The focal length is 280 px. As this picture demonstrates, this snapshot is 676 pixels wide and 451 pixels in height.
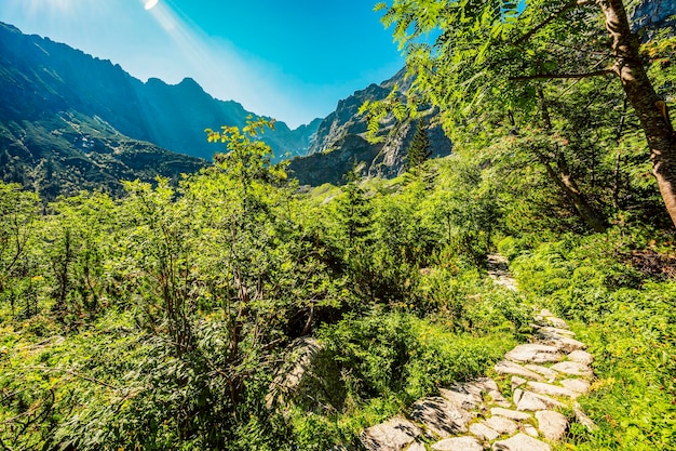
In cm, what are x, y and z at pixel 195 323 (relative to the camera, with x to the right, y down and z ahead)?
(-264, 183, 527)

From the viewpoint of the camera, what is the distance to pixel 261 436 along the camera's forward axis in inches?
177

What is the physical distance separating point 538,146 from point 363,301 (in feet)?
26.5

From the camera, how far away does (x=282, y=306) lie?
6418mm

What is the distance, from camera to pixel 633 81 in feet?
8.57

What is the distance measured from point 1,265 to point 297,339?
1010cm

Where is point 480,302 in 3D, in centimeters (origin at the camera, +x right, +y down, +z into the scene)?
(438, 237, 874)

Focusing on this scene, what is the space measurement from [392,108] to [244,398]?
5.57m

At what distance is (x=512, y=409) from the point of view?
4.71m

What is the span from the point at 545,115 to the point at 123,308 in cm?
1418

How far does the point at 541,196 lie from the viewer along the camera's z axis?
1384cm

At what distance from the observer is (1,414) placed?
338cm

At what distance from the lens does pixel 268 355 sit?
5.64 meters

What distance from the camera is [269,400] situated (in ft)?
19.4

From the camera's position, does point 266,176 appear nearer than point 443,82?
No

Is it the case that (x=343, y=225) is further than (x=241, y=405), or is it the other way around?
(x=343, y=225)

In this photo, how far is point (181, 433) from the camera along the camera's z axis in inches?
174

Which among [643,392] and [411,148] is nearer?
[643,392]

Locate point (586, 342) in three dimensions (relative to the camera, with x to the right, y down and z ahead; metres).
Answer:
(5.38, 2.52, 6.13)

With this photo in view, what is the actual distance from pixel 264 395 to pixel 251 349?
1.13 m

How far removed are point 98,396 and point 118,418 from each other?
0.37 metres

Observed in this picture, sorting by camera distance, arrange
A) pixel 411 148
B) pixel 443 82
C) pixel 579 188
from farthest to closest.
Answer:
1. pixel 411 148
2. pixel 579 188
3. pixel 443 82

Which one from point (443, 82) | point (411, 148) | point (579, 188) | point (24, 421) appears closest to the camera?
point (443, 82)
